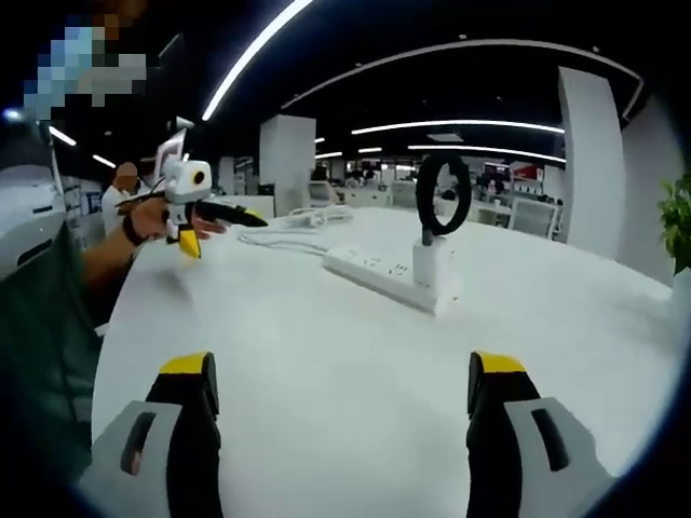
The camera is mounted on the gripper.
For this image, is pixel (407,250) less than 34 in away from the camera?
yes
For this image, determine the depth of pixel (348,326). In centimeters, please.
I'd estimate 23.3 cm.
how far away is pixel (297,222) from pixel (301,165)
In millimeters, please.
roughly 4455 mm
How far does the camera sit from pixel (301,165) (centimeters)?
465.8 cm or so.
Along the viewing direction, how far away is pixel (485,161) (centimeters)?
That's 443.9 cm.
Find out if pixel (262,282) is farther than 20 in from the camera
no
